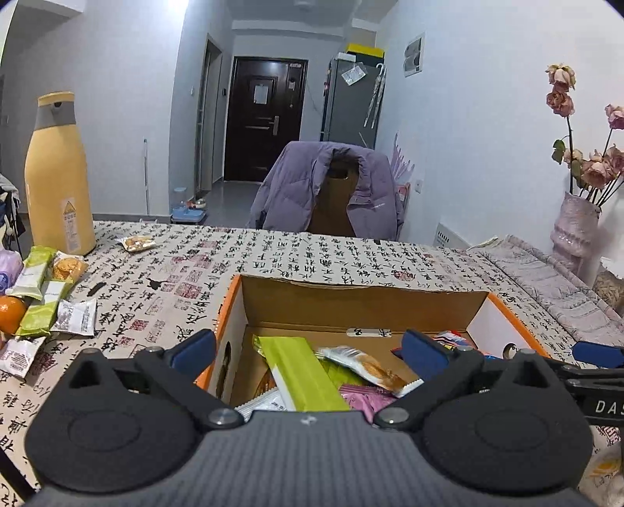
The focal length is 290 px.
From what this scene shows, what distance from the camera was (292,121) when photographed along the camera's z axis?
4.258m

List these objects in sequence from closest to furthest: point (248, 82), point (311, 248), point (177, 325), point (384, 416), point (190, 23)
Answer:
1. point (384, 416)
2. point (177, 325)
3. point (311, 248)
4. point (190, 23)
5. point (248, 82)

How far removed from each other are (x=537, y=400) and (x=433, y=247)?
676mm

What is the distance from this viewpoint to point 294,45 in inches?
142.78

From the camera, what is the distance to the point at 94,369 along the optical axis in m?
0.070

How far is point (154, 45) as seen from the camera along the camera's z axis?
1.820 m

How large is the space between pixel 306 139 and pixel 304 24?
192.0cm

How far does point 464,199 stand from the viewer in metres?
1.312

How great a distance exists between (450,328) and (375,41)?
377.8 centimetres

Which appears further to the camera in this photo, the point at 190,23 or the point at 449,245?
the point at 190,23

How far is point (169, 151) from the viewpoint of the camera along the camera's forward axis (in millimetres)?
2306

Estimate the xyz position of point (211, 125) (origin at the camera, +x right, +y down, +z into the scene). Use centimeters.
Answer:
(-133.2, -182.8, 351.4)

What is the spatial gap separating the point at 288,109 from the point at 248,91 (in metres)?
0.726

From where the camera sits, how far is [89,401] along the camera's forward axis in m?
0.050

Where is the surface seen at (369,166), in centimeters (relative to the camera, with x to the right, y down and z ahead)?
(24.5, -38.0, 112.8)

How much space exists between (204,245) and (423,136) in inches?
69.40

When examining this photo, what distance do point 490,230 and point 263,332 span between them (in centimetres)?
116.3

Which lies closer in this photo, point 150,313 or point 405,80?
point 150,313

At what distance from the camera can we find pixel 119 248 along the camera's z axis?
48.3 centimetres

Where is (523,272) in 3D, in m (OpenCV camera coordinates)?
(0.525, 0.030, 0.574)

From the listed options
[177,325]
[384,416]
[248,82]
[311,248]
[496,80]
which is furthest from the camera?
[248,82]

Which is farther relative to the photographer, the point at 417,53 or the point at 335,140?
the point at 335,140

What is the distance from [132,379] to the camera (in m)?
0.077
